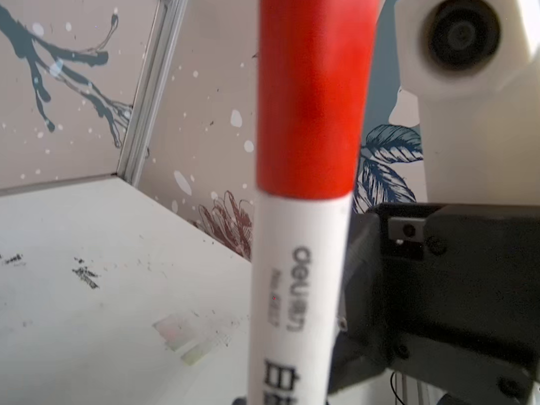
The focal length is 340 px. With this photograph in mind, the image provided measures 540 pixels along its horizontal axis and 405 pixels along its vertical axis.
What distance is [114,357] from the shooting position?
393mm

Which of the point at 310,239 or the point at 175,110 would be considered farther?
the point at 175,110

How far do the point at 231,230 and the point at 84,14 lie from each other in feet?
1.551

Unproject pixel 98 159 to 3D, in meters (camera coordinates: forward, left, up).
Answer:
(0.776, 0.385, 0.089)

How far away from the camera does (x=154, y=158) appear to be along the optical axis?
0.841 metres

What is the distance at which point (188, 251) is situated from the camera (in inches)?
25.71

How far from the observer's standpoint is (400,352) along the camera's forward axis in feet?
0.467

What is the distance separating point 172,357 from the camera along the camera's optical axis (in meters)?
0.426

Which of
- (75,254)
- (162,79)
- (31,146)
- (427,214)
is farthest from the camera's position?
(162,79)

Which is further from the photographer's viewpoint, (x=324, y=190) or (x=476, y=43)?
(x=476, y=43)

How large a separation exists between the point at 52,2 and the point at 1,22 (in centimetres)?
8.3

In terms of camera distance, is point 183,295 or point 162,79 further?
point 162,79

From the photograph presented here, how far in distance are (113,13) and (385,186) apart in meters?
0.600

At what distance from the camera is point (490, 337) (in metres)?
0.118

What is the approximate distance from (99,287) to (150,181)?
1.364 feet

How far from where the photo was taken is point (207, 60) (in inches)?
29.20

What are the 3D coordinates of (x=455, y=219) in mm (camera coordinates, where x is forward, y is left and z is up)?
(116, -65, -6)

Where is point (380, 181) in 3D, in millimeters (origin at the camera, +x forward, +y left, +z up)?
(653, -215, 38)

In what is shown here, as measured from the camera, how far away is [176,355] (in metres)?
0.432

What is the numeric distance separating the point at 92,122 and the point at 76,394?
538 millimetres

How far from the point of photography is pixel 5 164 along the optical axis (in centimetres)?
59.9

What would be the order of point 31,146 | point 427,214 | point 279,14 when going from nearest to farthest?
point 279,14 < point 427,214 < point 31,146

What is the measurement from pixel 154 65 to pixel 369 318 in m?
0.777
